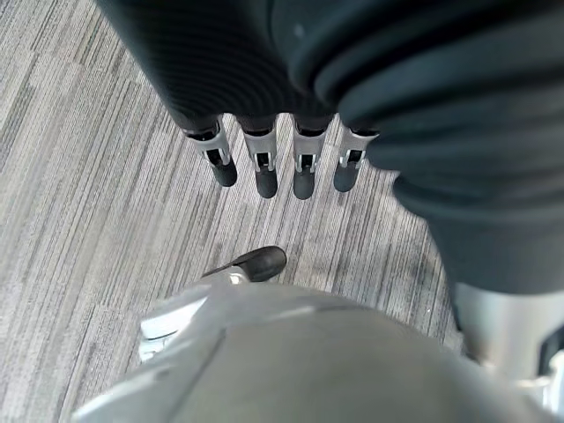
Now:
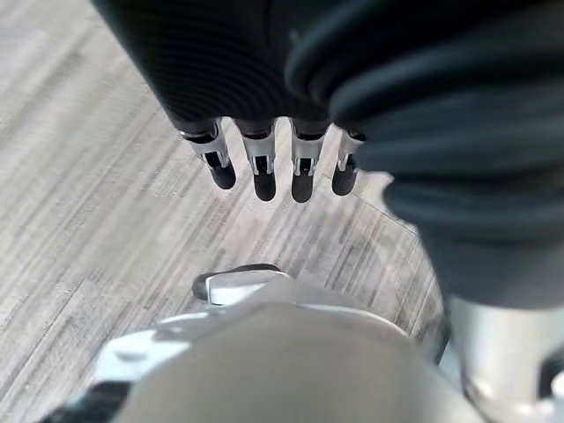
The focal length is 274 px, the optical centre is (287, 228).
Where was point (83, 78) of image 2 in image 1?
[35, 112]
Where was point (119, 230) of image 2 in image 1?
[114, 251]
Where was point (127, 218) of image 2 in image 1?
[117, 237]
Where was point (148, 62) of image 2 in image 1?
on the gripper
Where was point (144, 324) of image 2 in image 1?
hidden
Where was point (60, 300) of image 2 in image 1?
[79, 330]
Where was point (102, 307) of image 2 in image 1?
[119, 327]
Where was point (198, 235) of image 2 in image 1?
[191, 236]
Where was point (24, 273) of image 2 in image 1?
[40, 313]
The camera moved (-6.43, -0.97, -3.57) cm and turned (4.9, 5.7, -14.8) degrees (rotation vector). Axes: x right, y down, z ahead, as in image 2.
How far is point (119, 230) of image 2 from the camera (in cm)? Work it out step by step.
Same point in image 1: (114, 251)
Lens distortion: small
Without the rotation = (114, 251) rotated by (-4.9, -5.7, 14.8) degrees = (69, 225)
Shift in x = 69 - 119 = -50 px
Pixels from centre = 69 - 287 = -218 px
Depth = (focal length · move right - pixels from centre · move ahead) / shift = (274 · (-6.43) - (-218) · (-3.57)) / (-50) = (-1761.82 - 778.26) / (-50) = -2540.08 / (-50) = 50.8 cm
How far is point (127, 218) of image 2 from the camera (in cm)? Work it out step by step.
Same point in image 1: (117, 237)
Lens distortion: small
Without the rotation = (117, 237) rotated by (-4.9, -5.7, 14.8) degrees = (78, 211)
Shift in x = 78 - 127 = -49 px
Pixels from centre = 78 - 287 = -209 px
Depth = (focal length · move right - pixels from centre · move ahead) / shift = (274 · (-6.43) - (-209) · (-3.57)) / (-49) = (-1761.82 - 746.13) / (-49) = -2507.95 / (-49) = 51.2 cm
